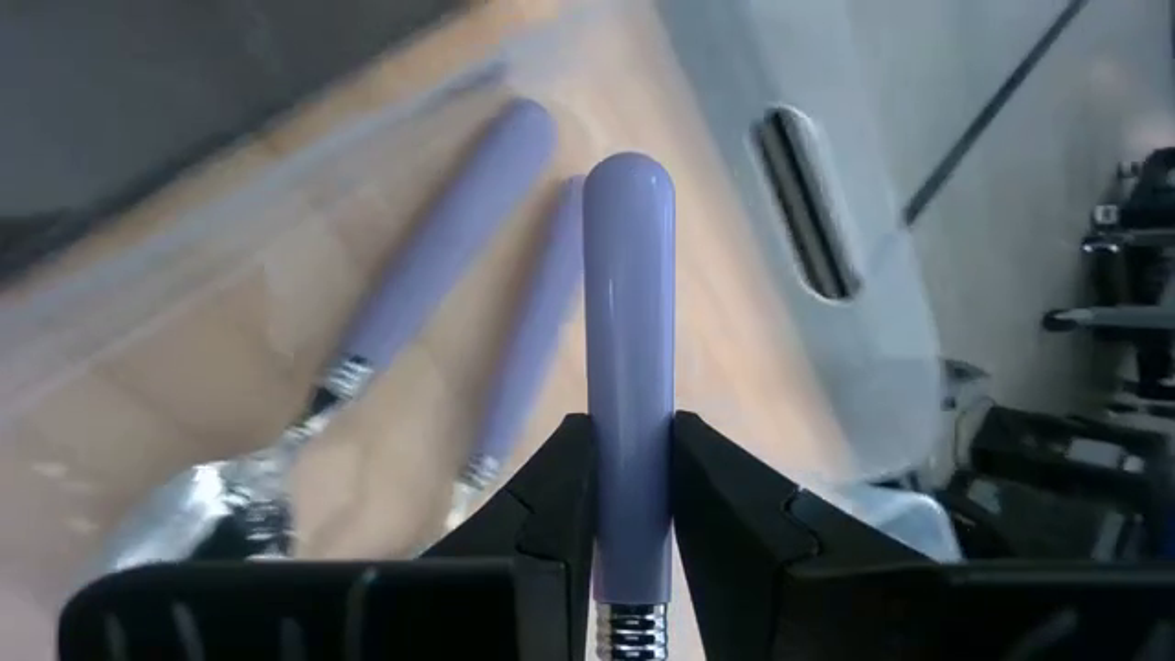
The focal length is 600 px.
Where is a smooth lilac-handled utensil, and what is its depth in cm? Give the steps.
Location: (630, 184)
Edges: (590, 406), (672, 406)
Size in pixels = 672 - 590 = 82 px
Actual size ≈ 1.4 cm
Distance = focal length · actual size / size in pixels = 600 · 1.4 / 82 = 10.2 cm
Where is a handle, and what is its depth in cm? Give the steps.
Location: (500, 173)
Edges: (364, 360), (544, 108)
Size in pixels = √((544 - 364)² + (360 - 108)²) = 310 px
Actual size ≈ 8.5 cm
Distance = focal length · actual size / size in pixels = 600 · 8.5 / 310 = 16.5 cm
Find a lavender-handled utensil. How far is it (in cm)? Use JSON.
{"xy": [213, 515], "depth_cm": 12.5}
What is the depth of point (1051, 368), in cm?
277.0
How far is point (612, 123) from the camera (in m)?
0.185
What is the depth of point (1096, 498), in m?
2.053
